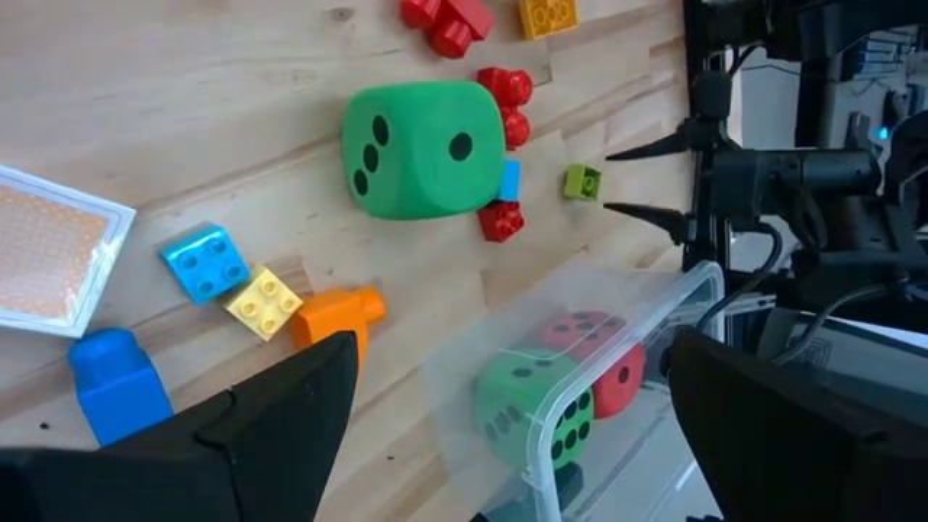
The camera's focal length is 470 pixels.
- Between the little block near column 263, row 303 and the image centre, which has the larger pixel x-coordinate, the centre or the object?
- The centre
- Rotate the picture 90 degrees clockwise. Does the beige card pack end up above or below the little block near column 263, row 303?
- Above
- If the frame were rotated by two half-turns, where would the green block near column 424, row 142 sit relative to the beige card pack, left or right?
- Right
